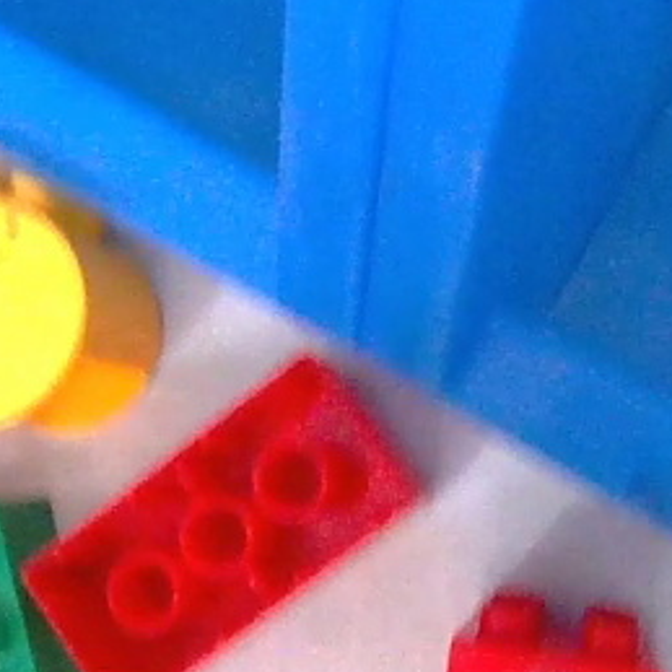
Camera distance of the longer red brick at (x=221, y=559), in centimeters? ~17.3 centimeters.
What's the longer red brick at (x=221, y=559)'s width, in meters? ~0.031 meters.
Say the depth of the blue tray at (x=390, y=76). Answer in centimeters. ~9.9 centimeters.
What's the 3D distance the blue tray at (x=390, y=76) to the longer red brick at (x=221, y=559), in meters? ~0.101 meters.
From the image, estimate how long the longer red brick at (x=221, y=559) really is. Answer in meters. ~0.066 meters.
